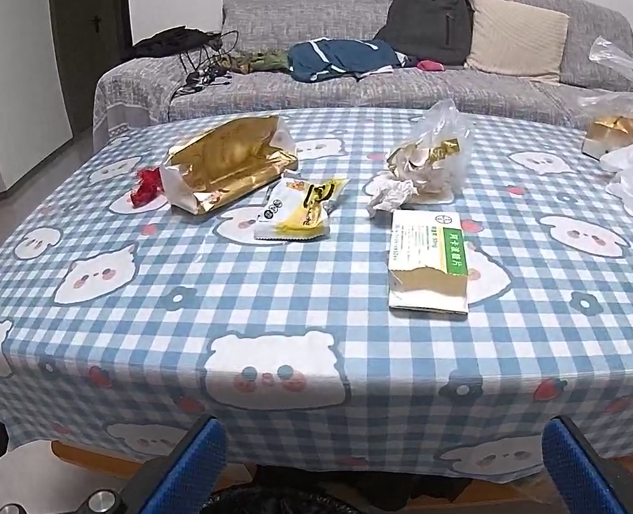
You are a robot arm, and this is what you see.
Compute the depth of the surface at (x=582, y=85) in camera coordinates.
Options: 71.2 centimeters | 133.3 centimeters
133.3 centimeters
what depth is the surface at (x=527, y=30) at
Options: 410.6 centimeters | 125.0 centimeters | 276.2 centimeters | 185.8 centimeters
125.0 centimeters
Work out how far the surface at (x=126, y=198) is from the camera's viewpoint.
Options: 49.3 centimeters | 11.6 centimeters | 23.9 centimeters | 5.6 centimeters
49.3 centimeters
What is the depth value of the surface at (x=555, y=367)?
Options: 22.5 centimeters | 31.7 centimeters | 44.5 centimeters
22.5 centimeters
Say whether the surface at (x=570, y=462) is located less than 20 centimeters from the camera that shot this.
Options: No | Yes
Yes
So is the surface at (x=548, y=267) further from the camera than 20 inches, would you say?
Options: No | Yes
No
